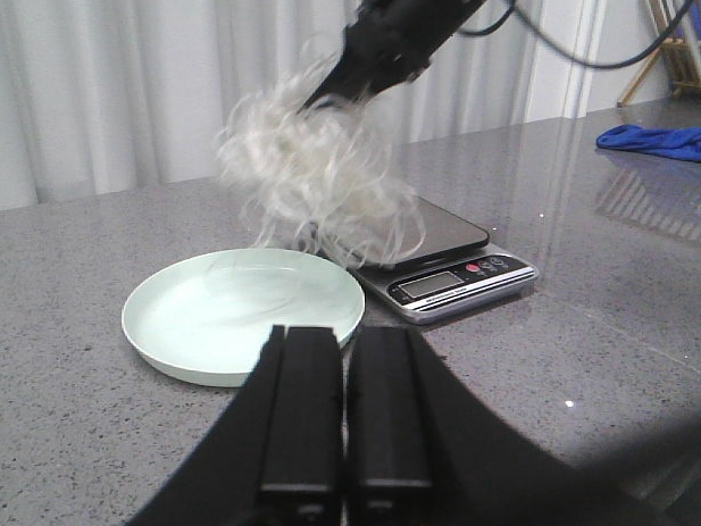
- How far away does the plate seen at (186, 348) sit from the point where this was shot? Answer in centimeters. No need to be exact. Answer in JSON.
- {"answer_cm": 41}
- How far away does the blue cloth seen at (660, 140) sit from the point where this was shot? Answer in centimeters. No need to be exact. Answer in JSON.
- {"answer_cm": 95}
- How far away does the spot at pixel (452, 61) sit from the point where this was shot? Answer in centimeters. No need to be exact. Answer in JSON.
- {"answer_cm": 100}
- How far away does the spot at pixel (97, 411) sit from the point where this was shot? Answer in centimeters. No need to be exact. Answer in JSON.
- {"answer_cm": 35}
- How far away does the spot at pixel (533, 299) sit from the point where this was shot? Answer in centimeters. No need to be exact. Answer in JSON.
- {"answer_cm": 49}
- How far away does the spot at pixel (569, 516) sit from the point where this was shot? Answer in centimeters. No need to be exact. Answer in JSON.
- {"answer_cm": 6}
